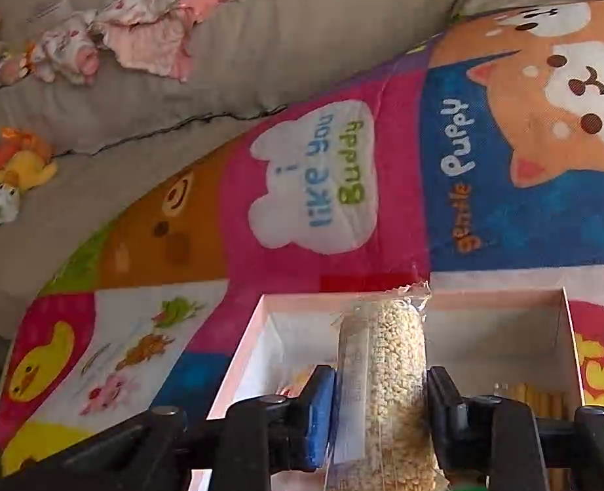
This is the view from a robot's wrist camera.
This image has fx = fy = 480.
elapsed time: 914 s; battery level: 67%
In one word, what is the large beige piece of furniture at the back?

Sofa

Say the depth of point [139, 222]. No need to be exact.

53 cm

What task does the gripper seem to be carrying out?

Moving a wrapped snack at a box

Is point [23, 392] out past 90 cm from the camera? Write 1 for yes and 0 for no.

0

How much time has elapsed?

The elapsed time is 914 s.

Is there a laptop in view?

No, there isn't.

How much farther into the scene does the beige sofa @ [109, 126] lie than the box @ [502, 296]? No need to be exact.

103 cm

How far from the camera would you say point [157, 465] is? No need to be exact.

7 cm

